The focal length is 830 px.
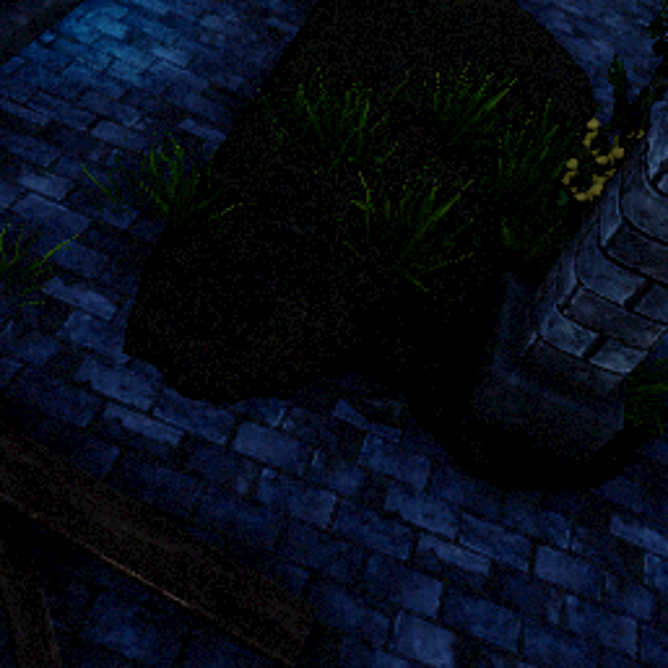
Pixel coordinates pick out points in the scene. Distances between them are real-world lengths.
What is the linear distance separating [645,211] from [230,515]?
213 centimetres

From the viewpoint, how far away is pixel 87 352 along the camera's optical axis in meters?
3.96

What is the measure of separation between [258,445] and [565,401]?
1.44 m

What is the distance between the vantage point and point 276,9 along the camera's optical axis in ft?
20.3

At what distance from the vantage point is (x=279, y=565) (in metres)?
3.60

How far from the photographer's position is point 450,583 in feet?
12.3

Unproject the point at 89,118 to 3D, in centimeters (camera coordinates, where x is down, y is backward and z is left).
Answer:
(-128, -489, 140)

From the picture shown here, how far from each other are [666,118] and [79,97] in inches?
135

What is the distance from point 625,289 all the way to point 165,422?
6.87ft

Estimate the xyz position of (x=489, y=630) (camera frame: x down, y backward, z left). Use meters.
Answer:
(1.25, -3.67, -0.69)

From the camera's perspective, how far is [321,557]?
3666 mm

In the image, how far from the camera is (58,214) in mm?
4394

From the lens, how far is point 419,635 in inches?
141

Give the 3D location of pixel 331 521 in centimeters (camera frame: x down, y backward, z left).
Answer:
(80, -378, -1)

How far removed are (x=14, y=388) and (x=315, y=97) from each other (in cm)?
274

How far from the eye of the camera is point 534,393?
3918 mm

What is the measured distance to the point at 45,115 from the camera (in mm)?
4801

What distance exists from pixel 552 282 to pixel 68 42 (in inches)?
135
